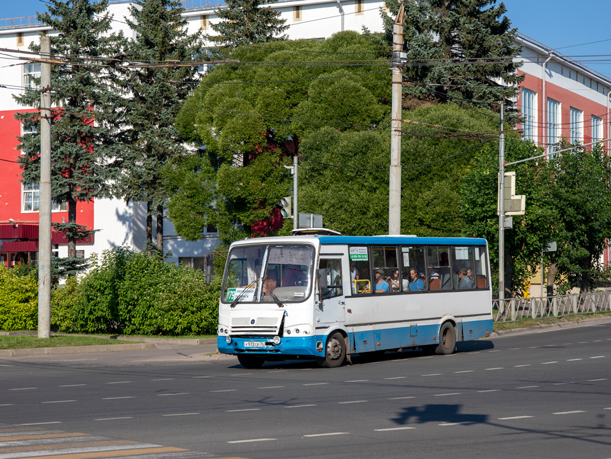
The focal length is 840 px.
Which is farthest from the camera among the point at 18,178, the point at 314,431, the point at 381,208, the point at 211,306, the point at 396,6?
the point at 18,178

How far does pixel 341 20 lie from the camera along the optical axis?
54.6m

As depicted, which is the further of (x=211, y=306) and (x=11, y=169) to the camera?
(x=11, y=169)

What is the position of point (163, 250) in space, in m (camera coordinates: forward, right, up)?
(50.94, -8.58, -1.29)

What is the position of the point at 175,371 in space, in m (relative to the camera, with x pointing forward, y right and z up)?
(17.17, -2.63, -2.90)

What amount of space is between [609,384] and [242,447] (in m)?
7.57

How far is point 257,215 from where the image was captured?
41059 millimetres

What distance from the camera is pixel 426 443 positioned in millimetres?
8398

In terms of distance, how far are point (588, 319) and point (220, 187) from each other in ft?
57.5

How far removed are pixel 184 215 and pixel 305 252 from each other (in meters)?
24.3

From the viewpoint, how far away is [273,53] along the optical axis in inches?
1543

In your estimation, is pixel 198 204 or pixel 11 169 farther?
pixel 11 169

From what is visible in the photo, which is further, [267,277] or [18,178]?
[18,178]

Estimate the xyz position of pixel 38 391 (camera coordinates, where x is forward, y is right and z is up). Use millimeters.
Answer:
(13523, -4264, -2588)

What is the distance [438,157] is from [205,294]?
1427cm

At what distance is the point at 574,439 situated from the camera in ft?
28.1

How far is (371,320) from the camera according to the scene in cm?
1844

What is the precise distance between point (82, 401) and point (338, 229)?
23.4m

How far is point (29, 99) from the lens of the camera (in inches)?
1662

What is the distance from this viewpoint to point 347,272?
18094mm

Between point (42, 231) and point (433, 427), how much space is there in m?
16.3

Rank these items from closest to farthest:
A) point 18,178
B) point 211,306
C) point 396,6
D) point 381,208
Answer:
1. point 211,306
2. point 381,208
3. point 396,6
4. point 18,178

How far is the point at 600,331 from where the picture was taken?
29085 millimetres
